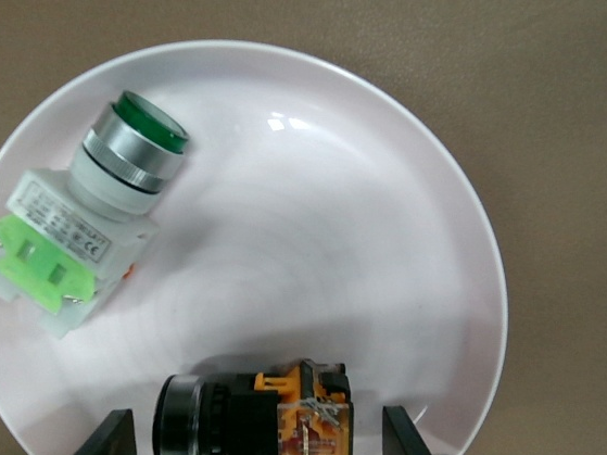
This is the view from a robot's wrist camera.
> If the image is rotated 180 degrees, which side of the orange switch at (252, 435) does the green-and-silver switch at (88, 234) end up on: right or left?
right
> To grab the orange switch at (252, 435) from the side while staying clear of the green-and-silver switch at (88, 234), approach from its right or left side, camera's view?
right
